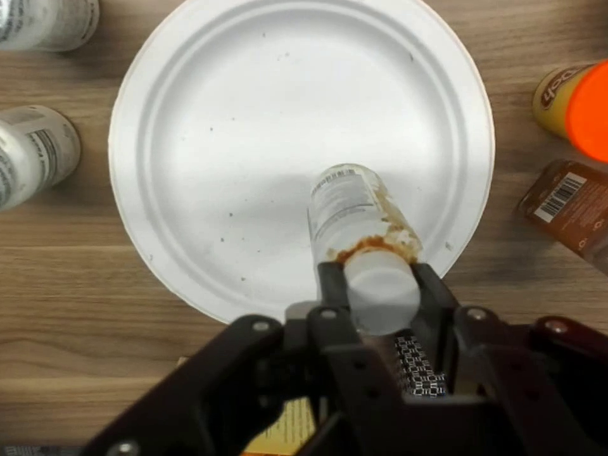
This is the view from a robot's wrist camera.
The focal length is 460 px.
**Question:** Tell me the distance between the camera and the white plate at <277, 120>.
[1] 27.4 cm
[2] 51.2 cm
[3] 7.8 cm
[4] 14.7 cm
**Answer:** [1]

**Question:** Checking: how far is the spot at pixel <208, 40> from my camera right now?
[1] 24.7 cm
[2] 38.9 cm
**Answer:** [1]

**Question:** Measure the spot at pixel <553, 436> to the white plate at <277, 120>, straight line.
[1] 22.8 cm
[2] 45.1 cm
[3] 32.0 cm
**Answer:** [1]

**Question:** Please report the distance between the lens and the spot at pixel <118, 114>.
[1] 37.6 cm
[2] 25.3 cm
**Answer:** [2]

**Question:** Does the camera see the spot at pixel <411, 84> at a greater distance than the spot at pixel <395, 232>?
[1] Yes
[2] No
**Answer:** [1]

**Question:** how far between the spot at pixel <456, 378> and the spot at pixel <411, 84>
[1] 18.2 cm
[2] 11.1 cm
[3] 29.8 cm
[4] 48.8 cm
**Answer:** [1]

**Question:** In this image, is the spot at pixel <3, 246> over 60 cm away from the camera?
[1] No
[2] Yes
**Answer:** [1]

